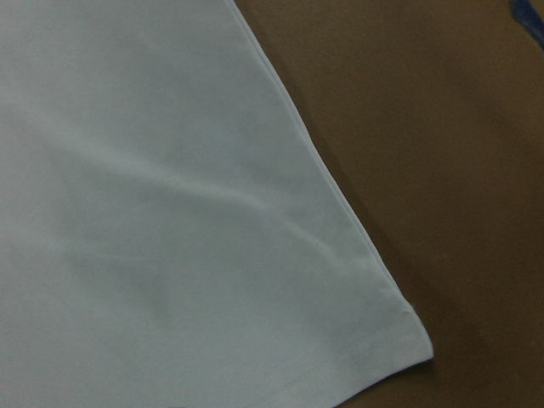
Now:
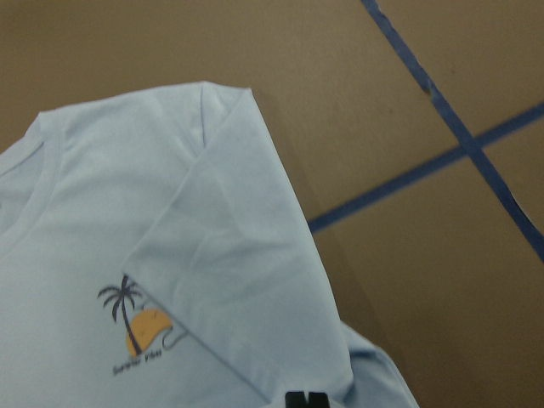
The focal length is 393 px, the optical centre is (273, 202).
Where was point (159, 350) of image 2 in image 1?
out of view
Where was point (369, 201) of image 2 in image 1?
out of view
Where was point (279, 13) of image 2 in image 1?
out of view
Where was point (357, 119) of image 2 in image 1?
out of view
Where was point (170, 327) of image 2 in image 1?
out of view
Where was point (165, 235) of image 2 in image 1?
out of view
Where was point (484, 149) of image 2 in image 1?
out of view
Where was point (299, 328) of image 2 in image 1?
out of view
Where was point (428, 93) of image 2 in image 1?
out of view
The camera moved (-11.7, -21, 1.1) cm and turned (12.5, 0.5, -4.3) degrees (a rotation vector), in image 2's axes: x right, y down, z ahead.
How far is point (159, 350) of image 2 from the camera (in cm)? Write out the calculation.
In image 1: out of view, so can't triangulate
Depth ≈ 27.9 cm
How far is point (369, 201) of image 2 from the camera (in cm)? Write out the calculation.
In image 1: out of view, so can't triangulate
Depth ≈ 28.4 cm
